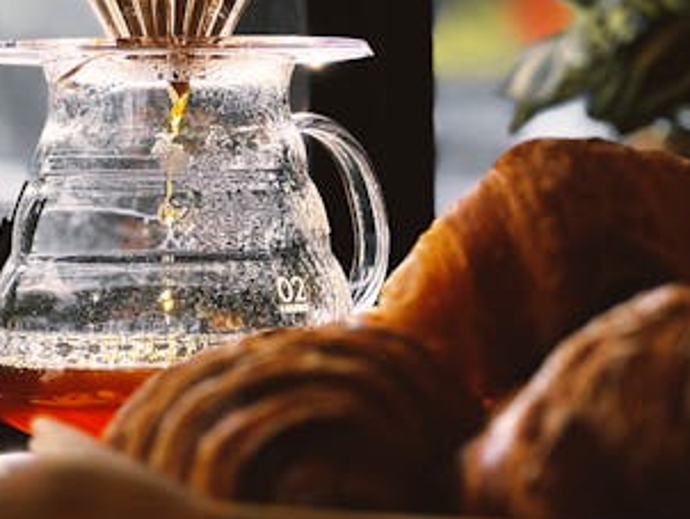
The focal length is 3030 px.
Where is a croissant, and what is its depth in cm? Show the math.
Pixel: (307, 419)
Opposite edges: (110, 424), (480, 419)
Size in pixels = √((480 - 110)² + (424 - 419)²) = 370 px
Physical size ≈ 9.1 cm
Distance = focal length × physical size / size in pixels = 3030 × 9.1 / 370 = 74.5 cm
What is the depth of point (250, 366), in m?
0.758
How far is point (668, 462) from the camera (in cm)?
70.5
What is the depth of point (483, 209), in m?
0.885
